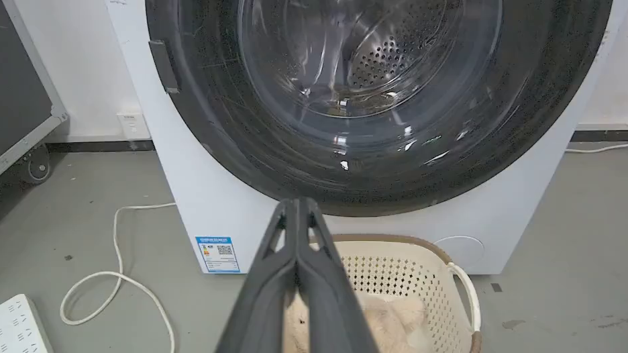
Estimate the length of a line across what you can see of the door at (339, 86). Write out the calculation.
Actual size ≈ 48.5 cm
Endpoints: (162, 86), (579, 86)
Apparent size = 579 − 162 = 417 px
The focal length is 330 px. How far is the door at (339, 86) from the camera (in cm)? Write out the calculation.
Distance = focal length × actual size ÷ apparent size = 330 × 48.5 ÷ 417 = 38.4 cm
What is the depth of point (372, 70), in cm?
45.7
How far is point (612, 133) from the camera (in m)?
1.012
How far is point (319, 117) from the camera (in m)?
0.491
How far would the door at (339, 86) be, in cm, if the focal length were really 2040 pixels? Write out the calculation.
Distance = focal length × actual size ÷ apparent size = 2040 × 48.5 ÷ 417 = 237.3 cm
